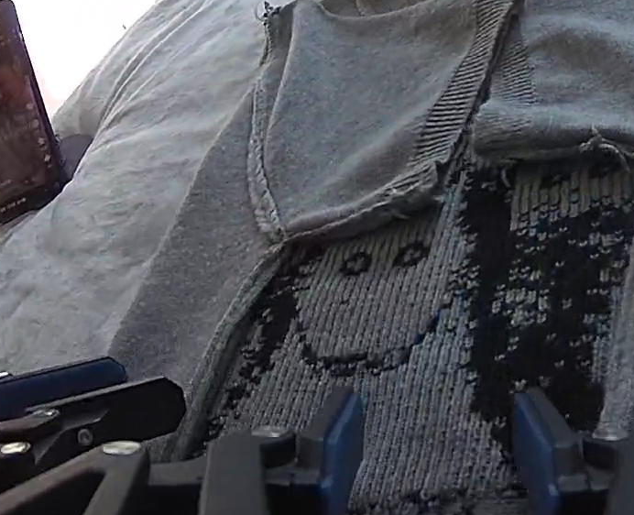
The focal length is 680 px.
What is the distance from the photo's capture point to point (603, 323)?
168mm

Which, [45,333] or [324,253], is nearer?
[324,253]

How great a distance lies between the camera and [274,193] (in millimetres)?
291

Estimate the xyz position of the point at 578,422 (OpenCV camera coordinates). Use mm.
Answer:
(62, 41, 152)

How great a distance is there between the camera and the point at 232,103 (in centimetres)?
42.3

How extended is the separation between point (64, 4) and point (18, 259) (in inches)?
44.97

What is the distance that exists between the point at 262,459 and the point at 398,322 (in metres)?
0.12

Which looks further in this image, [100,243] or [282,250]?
[100,243]

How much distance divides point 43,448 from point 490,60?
8.76 inches

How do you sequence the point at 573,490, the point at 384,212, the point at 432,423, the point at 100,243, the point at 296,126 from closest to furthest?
the point at 573,490 < the point at 432,423 < the point at 384,212 < the point at 296,126 < the point at 100,243

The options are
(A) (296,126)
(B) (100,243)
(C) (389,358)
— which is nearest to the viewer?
(C) (389,358)

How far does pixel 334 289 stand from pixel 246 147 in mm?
131

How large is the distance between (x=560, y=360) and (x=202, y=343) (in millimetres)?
138

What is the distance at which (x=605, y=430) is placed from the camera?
0.14 metres

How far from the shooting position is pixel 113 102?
21.69 inches

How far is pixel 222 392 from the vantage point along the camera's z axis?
9.28 inches

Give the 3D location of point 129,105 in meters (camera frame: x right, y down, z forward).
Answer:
(-0.148, -0.115, 0.508)

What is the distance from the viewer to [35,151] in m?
0.49

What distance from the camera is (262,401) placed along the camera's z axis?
0.22m

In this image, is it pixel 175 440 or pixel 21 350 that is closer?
pixel 175 440

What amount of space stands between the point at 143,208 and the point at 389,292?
0.682 ft

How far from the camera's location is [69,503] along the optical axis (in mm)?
81

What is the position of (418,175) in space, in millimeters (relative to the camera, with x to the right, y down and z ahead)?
(36, -29, 241)
